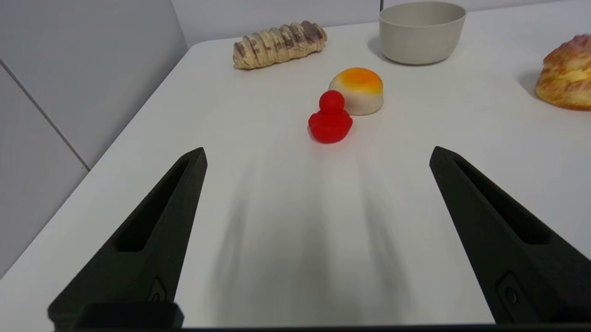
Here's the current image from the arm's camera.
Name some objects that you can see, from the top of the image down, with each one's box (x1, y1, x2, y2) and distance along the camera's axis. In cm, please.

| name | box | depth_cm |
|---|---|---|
| beige bowl | [380, 1, 467, 65] | 37.4 |
| brown striped bread roll | [233, 21, 327, 69] | 45.7 |
| golden cream puff | [535, 35, 591, 111] | 29.5 |
| yellow and white bun | [329, 68, 384, 115] | 32.2 |
| red toy | [308, 90, 353, 143] | 30.0 |

